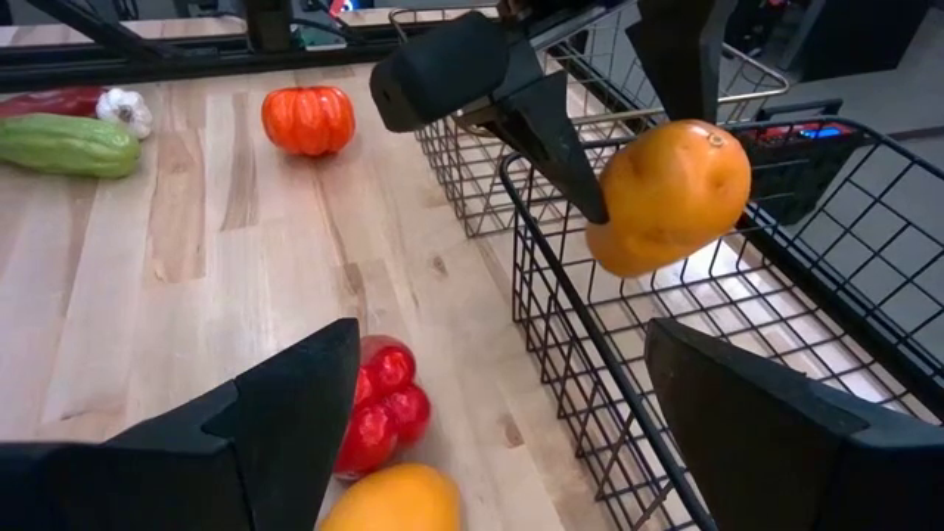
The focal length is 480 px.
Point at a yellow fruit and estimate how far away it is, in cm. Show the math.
Location: (404, 499)
Edges: (342, 497), (457, 497)
Apparent size = 457 - 342 = 115 px
Actual size ≈ 5.2 cm
Distance = focal length × actual size / apparent size = 480 × 5.2 / 115 = 21.7 cm
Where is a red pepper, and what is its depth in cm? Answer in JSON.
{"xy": [74, 101], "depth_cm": 46.0}
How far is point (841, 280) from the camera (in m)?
0.369
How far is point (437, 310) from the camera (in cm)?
35.0
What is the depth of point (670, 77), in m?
0.229
